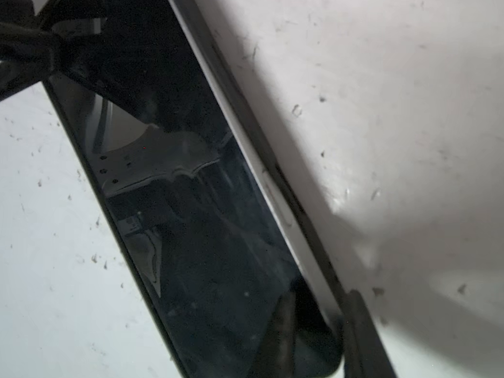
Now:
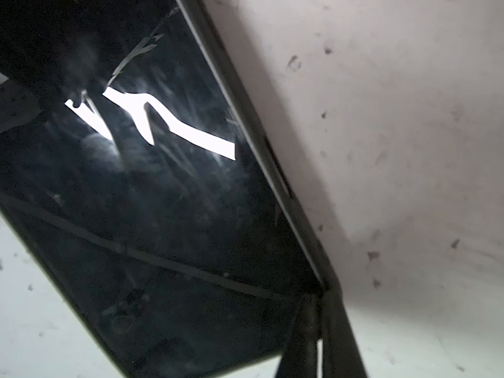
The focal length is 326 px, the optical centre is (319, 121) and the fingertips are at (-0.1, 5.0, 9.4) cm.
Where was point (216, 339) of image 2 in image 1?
[243, 358]
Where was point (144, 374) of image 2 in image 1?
out of view
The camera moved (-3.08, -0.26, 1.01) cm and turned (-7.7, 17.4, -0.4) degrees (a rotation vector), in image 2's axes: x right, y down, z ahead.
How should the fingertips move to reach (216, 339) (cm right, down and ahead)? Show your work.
In image 1: (243, 358)
Lens distortion: small
Without the rotation = (243, 358) rotated by (7.7, -17.4, 0.4) degrees = (138, 319)
Parallax in x = 138 - 216 = -78 px
Pixels from centre = 138 - 319 = -181 px
Depth = (focal length · move right - pixels from centre · move ahead) / parallax = (326 · (-3.08) - (-181) · 1.01) / (-78) = (-1004.08 - (-182.81)) / (-78) = -821.27 / (-78) = 10.5 cm
Right of the camera ≈ -3.3 cm
Down from the camera ≈ 6.6 cm
Offset = (right, down, depth) - fingertips = (-3.3, 6.6, 10.5) - (-0.1, 5.0, 9.4) = (-3.2, 1.6, 1.1) cm
If I closed now, would that point be between the fingertips? no
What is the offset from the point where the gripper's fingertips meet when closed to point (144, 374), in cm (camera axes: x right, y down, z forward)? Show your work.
In image 1: out of view, so can't triangulate
Depth ≈ 10.4 cm
Right of the camera ≈ -5.6 cm
Down from the camera ≈ 7.6 cm
Offset = (right, down, depth) - fingertips = (-5.6, 7.6, 10.4) - (-0.1, 5.0, 9.4) = (-5.5, 2.6, 1.0) cm
If I closed now, would that point be between the fingertips? no
